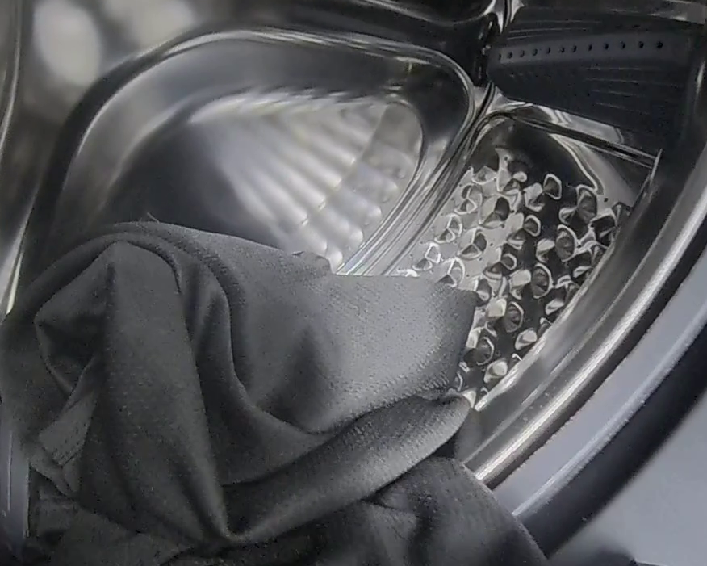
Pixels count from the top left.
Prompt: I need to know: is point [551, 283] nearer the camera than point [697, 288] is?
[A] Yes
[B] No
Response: B

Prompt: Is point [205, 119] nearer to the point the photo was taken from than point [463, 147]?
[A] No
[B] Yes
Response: B

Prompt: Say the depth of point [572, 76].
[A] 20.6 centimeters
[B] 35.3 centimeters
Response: A

